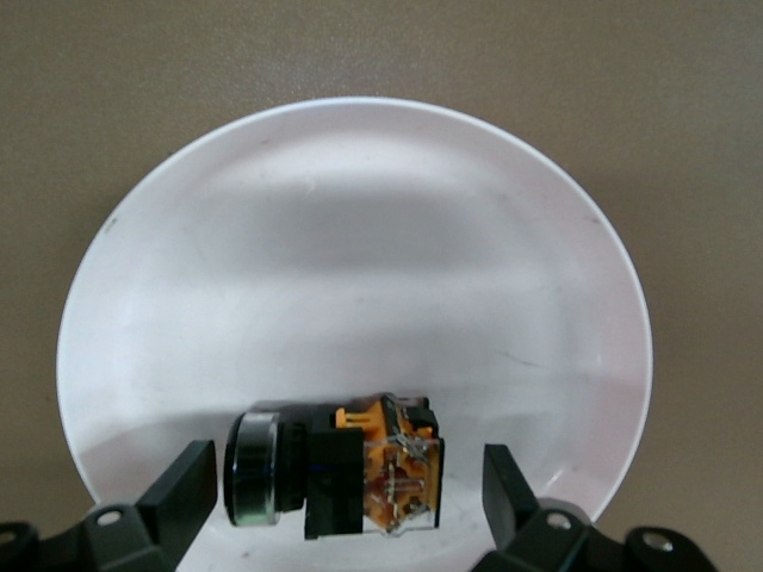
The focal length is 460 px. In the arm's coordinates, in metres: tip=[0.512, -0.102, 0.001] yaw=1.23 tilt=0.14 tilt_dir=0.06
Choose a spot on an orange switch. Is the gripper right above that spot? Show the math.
Orange switch: at (340, 478)
Spot straight below the gripper: (354, 455)
Gap right in the image: about -0.004 m
Gap up in the image: about 0.007 m (measured in the arm's xy plane; from this camera angle, the point appears below the landing spot)
Image right, in the arm's axes = (cos(yaw), sin(yaw)) = (cos(1.23), sin(1.23)) = (0.334, 0.942)
Image up, in the arm's axes = (-sin(yaw), cos(yaw)) = (-0.942, 0.334)
Move = gap right * image right + gap up * image up = -0.004 * (0.334, 0.942) + 0.007 * (-0.942, 0.334) = (-0.008, -0.001) m
Goal = tip + move = (0.512, -0.102) + (-0.008, -0.001) = (0.504, -0.103) m
Length of the move = sqrt((-0.008)^2 + (-0.001)^2) = 0.008 m
Lined up (within 0.02 m)? 0.008 < 0.02, so yes
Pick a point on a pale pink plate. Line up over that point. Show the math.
Pale pink plate: at (359, 263)
Spot straight below the gripper: (354, 455)
Gap right in the image: about 0.004 m
Gap up in the image: about 0.069 m
Image right, in the arm's axes = (cos(yaw), sin(yaw)) = (cos(1.23), sin(1.23)) = (0.334, 0.942)
Image up, in the arm's axes = (-sin(yaw), cos(yaw)) = (-0.942, 0.334)
Move = gap right * image right + gap up * image up = 0.004 * (0.334, 0.942) + 0.069 * (-0.942, 0.334) = (-0.064, 0.027) m
Goal = tip + move = (0.512, -0.102) + (-0.064, 0.027) = (0.448, -0.075) m
Length of the move = sqrt((-0.064)^2 + 0.027^2) = 0.069 m
Lined up before the move (within 0.02 m)? 0.069 >= 0.02, so no
